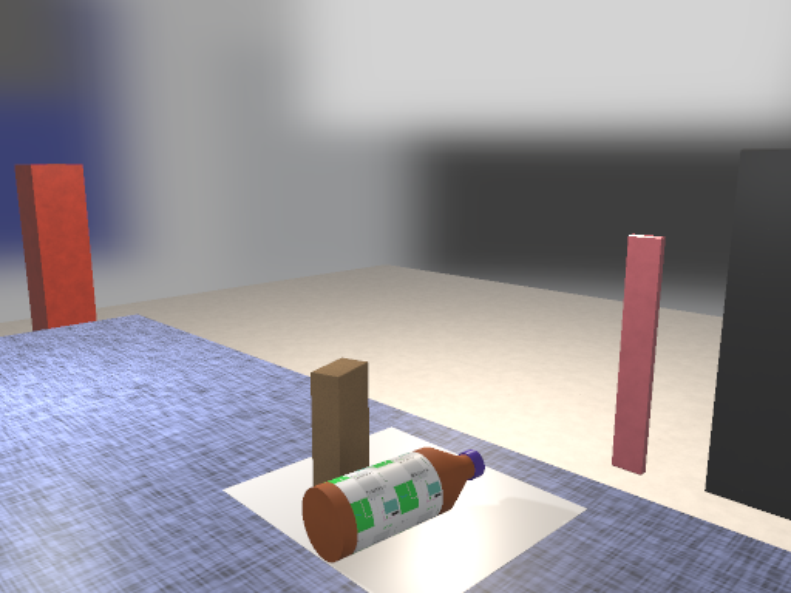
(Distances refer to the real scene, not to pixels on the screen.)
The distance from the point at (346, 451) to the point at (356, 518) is 94 mm.
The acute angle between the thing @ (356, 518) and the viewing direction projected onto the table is 51°.
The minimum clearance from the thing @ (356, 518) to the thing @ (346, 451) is 10 mm.
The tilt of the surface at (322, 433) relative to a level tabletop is 90°.
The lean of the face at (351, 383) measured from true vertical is 0°.
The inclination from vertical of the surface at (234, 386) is 90°.
